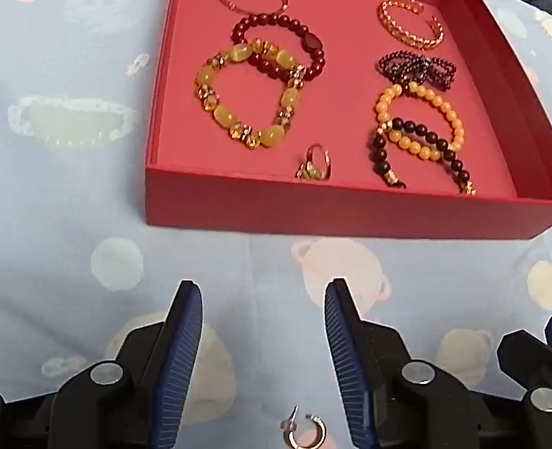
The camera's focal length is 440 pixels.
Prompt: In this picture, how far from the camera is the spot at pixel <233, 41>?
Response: roughly 10.3 in

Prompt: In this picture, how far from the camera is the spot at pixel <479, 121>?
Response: roughly 11.5 in

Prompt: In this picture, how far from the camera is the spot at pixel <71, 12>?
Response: roughly 9.5 in

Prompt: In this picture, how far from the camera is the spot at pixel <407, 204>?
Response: roughly 7.5 in

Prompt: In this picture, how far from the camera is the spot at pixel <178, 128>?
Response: roughly 8.8 in

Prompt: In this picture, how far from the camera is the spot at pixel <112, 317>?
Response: roughly 6.9 in

